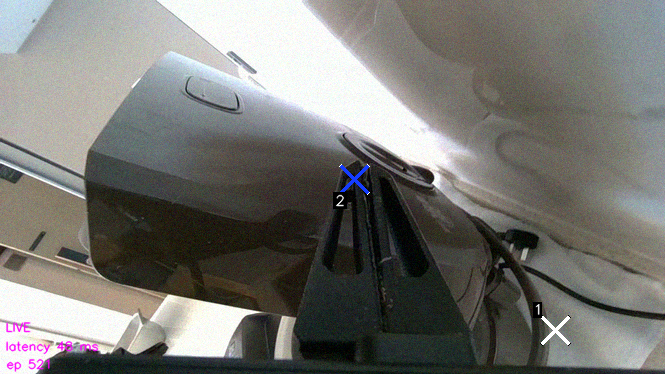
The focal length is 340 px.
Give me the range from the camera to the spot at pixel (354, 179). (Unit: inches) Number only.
4.9
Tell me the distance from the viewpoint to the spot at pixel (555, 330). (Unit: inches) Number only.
14.4
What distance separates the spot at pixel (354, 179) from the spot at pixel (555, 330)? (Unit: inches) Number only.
14.8
